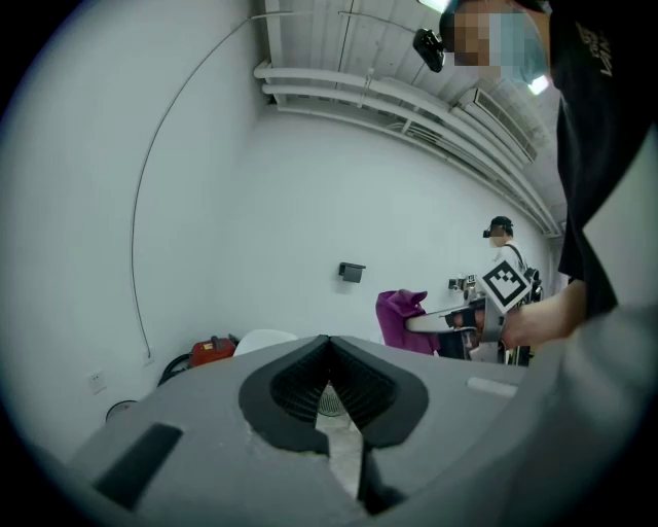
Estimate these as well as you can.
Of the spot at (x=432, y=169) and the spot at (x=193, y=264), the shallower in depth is the spot at (x=193, y=264).
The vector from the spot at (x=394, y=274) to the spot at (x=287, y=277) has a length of 0.9 m.
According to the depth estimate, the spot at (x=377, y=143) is 1.3 m from the camera.
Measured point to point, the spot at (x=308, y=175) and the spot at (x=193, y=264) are 1.1 m apart.
